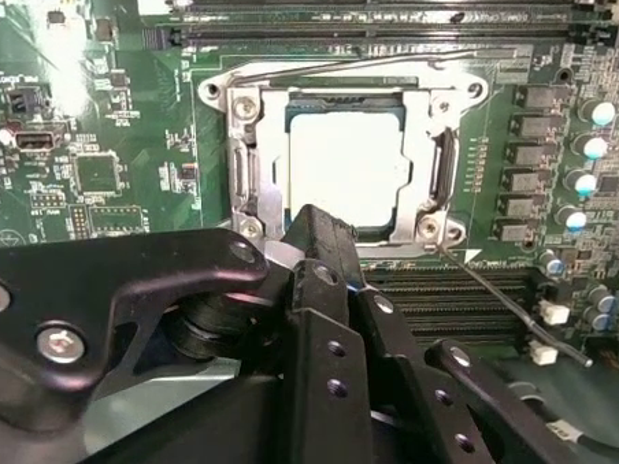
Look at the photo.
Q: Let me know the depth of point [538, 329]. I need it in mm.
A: 228 mm
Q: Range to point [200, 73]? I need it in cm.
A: 19.5 cm
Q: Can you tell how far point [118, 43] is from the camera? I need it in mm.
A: 190 mm
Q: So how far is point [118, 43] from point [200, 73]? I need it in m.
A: 0.030 m
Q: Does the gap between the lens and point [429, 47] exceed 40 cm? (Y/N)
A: N
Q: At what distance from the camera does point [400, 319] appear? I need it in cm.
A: 12.7 cm
